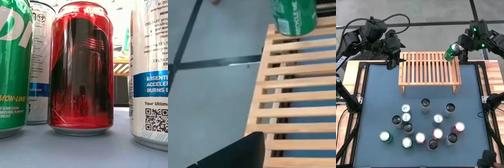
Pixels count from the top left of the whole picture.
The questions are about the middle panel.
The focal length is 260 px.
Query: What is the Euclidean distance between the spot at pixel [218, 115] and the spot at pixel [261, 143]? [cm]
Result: 159.8 cm
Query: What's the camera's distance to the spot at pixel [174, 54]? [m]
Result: 2.200 m
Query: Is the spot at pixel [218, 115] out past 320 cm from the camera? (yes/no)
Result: No
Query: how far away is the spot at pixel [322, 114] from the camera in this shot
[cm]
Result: 37.6 cm
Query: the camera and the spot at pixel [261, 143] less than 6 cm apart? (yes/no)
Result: No
